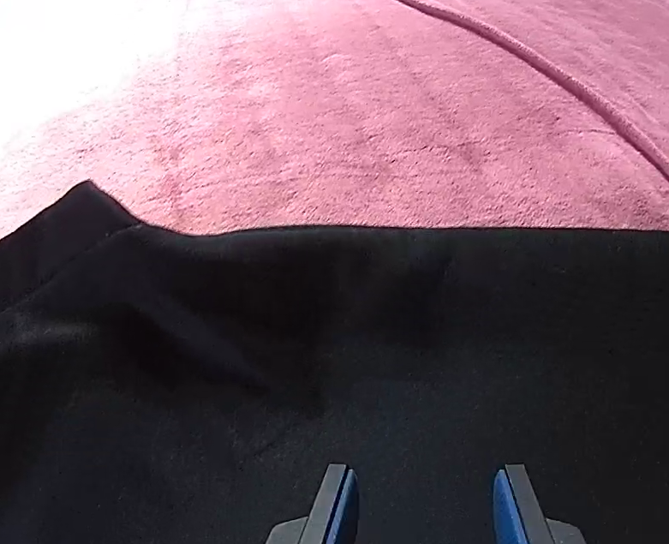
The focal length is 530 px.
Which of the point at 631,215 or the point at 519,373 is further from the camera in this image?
the point at 631,215

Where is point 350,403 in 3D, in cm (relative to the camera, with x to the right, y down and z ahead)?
(0.5, 4.2, 16.5)

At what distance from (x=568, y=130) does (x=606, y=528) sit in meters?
0.213

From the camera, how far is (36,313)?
0.578 feet

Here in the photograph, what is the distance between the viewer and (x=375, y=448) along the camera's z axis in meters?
0.154

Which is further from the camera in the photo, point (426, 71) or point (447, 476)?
point (426, 71)

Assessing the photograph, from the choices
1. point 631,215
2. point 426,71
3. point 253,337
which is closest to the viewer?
point 253,337

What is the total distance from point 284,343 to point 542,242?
10.2cm

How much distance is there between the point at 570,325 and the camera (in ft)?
0.572

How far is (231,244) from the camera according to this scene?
18.4 cm

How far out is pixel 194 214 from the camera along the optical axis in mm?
229

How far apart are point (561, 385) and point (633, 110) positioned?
22.1 cm

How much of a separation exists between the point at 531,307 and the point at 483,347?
2.4 centimetres

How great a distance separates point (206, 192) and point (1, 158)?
0.162m

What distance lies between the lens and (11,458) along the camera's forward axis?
15.0 cm

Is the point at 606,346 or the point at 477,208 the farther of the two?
the point at 477,208

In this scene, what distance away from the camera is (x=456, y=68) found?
309 mm

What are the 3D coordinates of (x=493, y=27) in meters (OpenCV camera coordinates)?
(0.107, -0.181, 0.339)

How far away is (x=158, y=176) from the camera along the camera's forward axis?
24.8cm

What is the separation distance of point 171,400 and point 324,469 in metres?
0.057

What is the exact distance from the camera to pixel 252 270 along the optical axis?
182 millimetres

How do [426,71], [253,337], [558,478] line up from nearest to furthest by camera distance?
[558,478] < [253,337] < [426,71]

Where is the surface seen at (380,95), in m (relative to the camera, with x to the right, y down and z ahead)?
(0.024, -0.102, 0.288)
